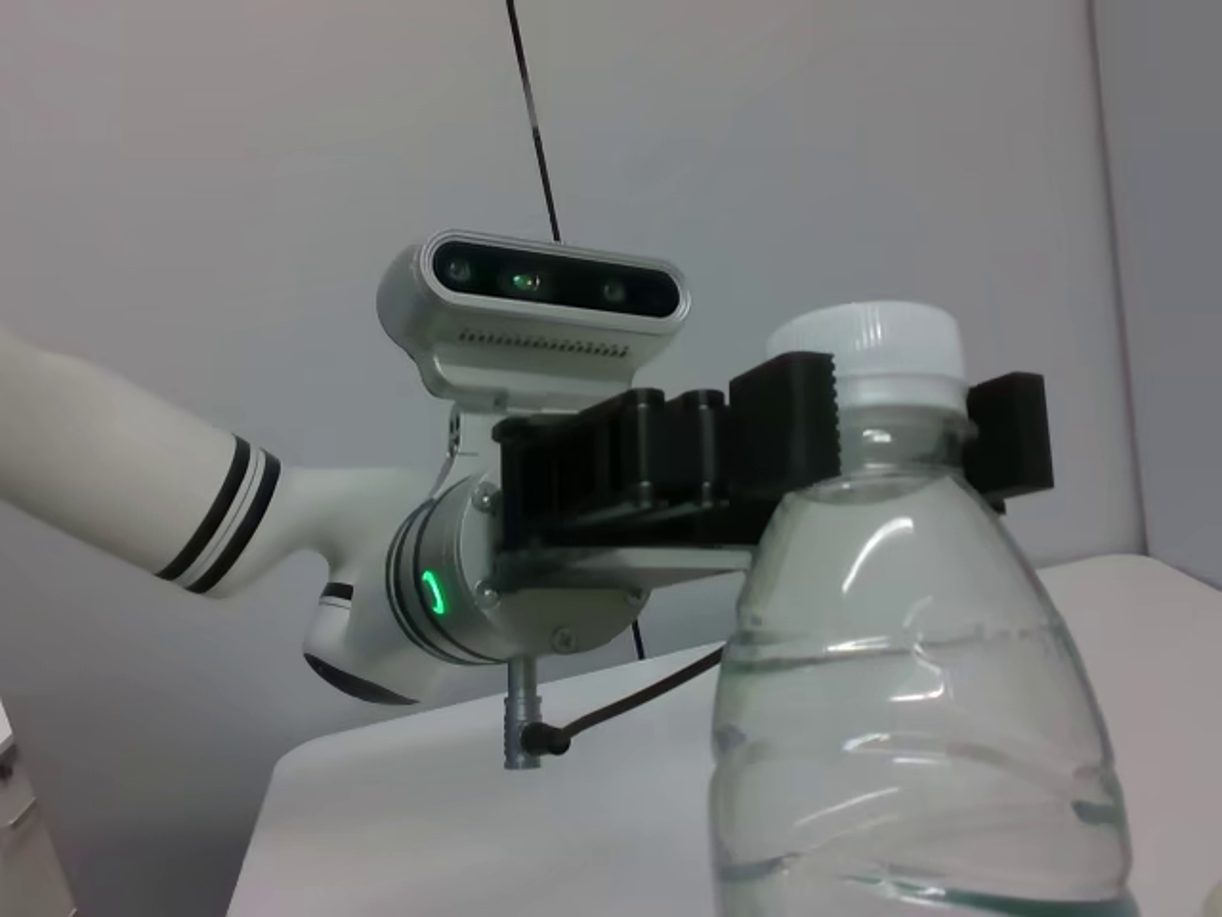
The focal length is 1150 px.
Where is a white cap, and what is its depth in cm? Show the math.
Location: (898, 352)
Opposite edges: (865, 405), (870, 302)
Size in pixels = sqrt((870 - 865)**2 + (405 - 302)**2) = 103 px
Actual size ~ 1.4 cm
Distance = focal length * actual size / size in pixels = 1150 * 1.4 / 103 = 15.6 cm
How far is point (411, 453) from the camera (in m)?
0.756
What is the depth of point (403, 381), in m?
0.744
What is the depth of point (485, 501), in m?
0.250
